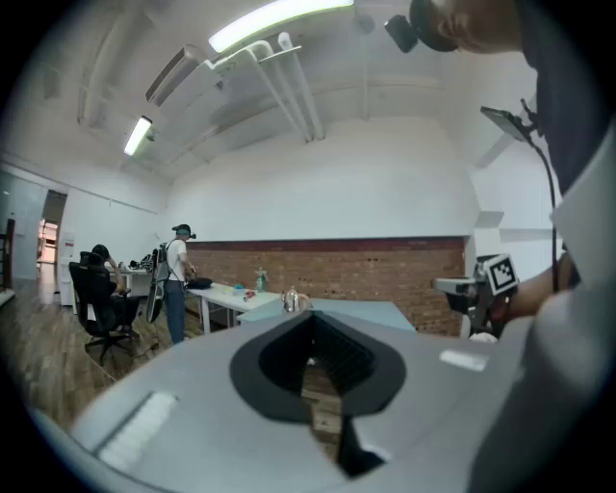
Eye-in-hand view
The distance from the camera to the surface at (371,266) is 1.43 metres.
Depth-wise, the surface at (347,123) exceeds the kettle near (292,300) by 0.54 metres.
The estimated depth of the surface at (315,247) from the camera is 1.62 metres.
Given the surface at (255,201) and the surface at (395,294), the farther one from the lens is the surface at (255,201).
